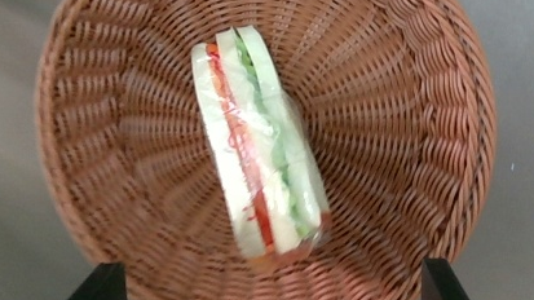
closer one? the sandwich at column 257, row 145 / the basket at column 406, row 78 the sandwich
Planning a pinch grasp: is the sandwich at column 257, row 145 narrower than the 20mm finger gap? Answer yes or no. no
